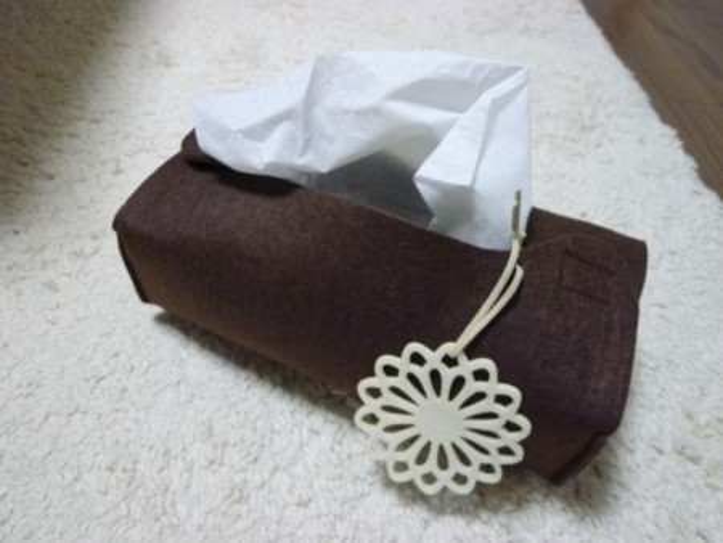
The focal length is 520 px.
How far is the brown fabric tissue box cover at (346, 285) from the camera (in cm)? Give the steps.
Edges: (133, 191), (626, 401)
True size ~ 30.3 cm
Size in the image = sqrt((626 - 133)**2 + (401 - 191)**2) = 536 px
Distance from the camera = focal length * true size / size in the image = 520 * 30.3 / 536 = 29.4 cm
